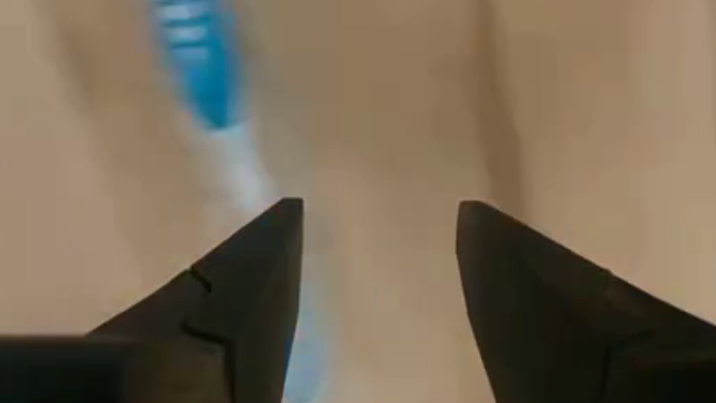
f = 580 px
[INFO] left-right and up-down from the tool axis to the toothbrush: 0.042 m left; 0.032 m up
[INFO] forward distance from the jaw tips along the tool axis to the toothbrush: 0.029 m
